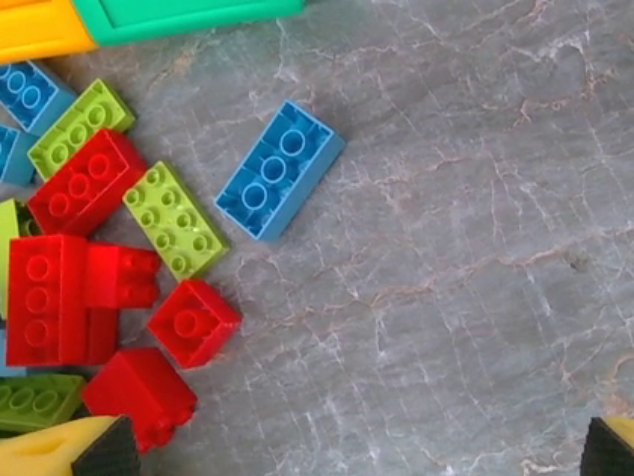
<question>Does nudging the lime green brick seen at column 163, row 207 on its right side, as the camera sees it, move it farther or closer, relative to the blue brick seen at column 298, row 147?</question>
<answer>farther</answer>
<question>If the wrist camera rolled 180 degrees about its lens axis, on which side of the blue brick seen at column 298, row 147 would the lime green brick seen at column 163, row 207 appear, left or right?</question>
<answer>right</answer>
